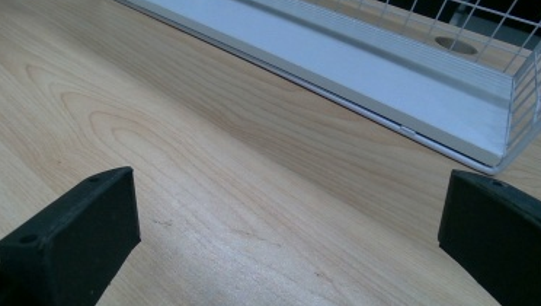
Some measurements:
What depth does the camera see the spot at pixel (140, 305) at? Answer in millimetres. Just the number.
112

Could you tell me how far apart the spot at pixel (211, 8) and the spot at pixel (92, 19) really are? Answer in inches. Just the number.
4.3

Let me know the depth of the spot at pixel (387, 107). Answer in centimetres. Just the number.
22.1

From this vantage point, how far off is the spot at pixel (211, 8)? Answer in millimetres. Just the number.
309

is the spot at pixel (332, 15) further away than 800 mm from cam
no

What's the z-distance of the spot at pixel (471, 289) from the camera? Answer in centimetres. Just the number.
14.1

